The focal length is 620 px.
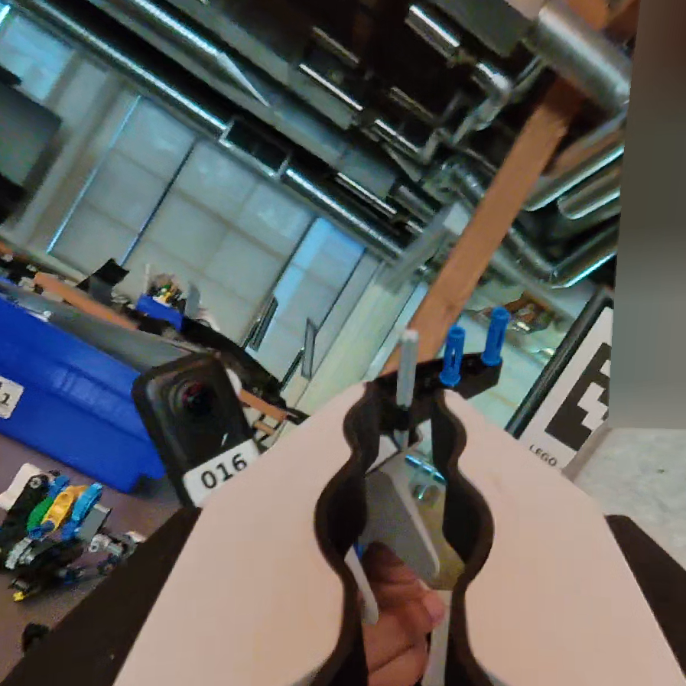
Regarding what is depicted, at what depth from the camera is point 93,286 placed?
7.206 ft

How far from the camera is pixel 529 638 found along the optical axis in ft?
0.220

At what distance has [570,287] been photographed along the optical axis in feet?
14.864

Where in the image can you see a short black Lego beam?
[466,378]

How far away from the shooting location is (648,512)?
0.260 meters

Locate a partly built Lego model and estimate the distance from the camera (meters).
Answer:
(48, 530), 0.320 meters

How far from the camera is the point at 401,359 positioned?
0.483ft

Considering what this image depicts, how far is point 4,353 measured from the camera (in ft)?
1.794

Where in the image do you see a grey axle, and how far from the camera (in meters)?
(408,359), 0.145 meters

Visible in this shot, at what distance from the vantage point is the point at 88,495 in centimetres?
32.6

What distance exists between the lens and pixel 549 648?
0.214ft
